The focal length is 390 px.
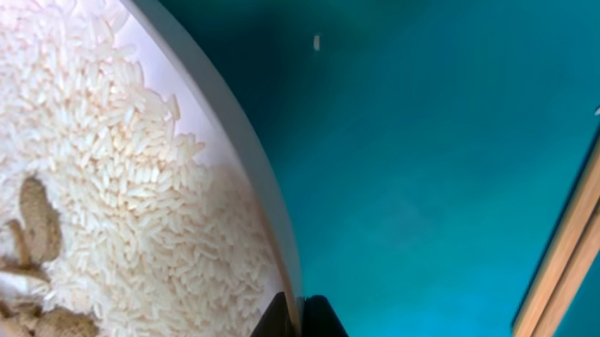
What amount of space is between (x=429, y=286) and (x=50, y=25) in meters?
0.175

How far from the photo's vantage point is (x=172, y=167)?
94 millimetres

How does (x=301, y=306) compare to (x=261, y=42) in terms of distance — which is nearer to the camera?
(x=301, y=306)

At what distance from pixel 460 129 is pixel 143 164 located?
0.112m

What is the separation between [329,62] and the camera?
0.147 meters

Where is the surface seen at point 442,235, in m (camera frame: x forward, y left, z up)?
(0.168, -0.062, -0.029)

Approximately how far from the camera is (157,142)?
0.092 meters

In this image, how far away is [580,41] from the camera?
0.123 metres

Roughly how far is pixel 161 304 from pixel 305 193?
0.083 m

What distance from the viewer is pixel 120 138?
9.3 centimetres

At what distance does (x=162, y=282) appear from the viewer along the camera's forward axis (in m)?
0.109

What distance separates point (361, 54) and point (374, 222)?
0.243ft

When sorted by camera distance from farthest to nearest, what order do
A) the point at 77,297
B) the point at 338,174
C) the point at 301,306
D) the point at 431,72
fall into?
the point at 338,174
the point at 431,72
the point at 77,297
the point at 301,306

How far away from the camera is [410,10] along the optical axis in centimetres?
13.2

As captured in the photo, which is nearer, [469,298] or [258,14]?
[258,14]

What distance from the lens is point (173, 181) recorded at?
9.5 cm

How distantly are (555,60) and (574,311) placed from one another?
0.111m

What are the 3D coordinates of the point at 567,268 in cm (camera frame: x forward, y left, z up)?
(15.7, -11.0, -4.1)

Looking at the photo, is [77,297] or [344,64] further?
[344,64]

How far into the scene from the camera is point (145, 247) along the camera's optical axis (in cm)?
10.6

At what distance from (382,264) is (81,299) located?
4.95 inches

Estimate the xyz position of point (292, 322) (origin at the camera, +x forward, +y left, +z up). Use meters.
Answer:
(0.079, 0.002, -0.032)

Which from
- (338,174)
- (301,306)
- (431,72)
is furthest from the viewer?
(338,174)
